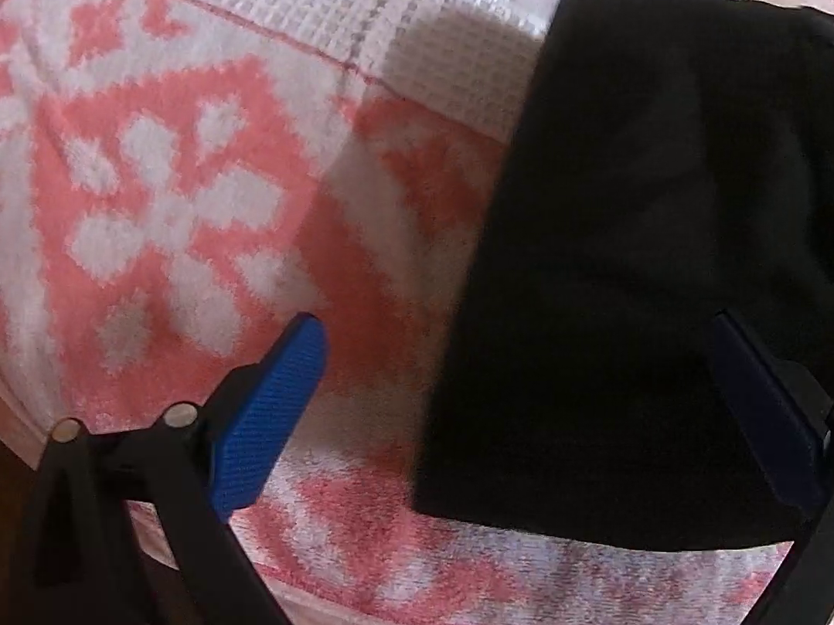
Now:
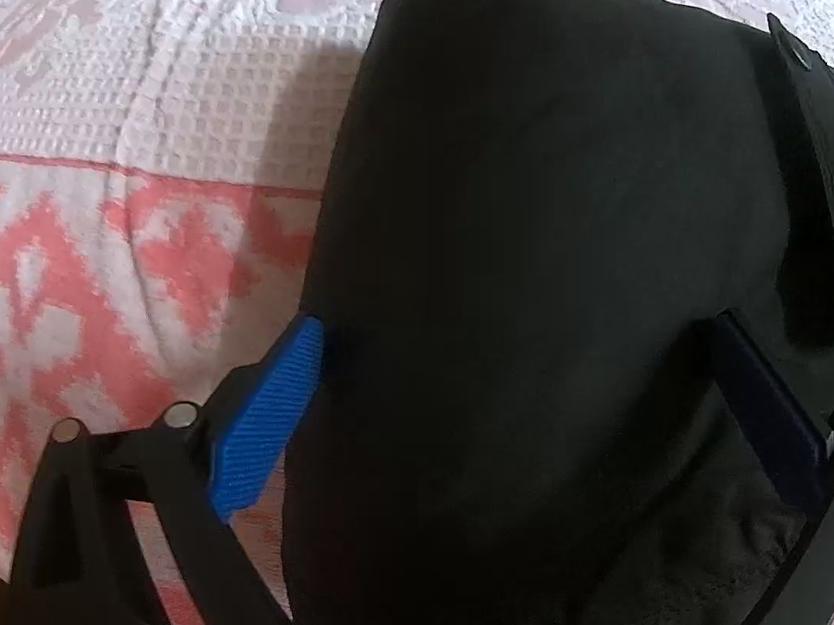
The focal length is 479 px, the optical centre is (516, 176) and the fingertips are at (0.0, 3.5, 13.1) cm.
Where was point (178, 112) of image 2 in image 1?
[420, 47]
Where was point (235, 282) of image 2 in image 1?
[472, 214]
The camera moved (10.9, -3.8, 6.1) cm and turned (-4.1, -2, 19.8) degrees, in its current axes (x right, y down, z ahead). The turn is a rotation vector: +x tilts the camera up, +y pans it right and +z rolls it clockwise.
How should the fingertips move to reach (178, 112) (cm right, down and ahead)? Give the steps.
In image 1: (420, 47)
Lens distortion: too large to triangulate
Depth by eye ≈ 20.8 cm
Right of the camera ≈ -18.1 cm
Down from the camera ≈ -3.4 cm
Offset = (right, down, depth) − fingertips = (-18.1, -3.4, 20.8) − (0.0, 3.5, 13.1) = (-18.1, -6.9, 7.7) cm
Is that point where the fingertips would close? no
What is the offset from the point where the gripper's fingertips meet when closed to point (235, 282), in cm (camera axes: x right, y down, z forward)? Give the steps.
In image 1: (472, 214)
Lens distortion: too large to triangulate
Depth by eye ≈ 17.2 cm
Right of the camera ≈ -11.8 cm
Down from the camera ≈ 4.4 cm
Offset = (right, down, depth) − fingertips = (-11.8, 4.4, 17.2) − (0.0, 3.5, 13.1) = (-11.8, 0.9, 4.1) cm
Is that point where the fingertips would close? no
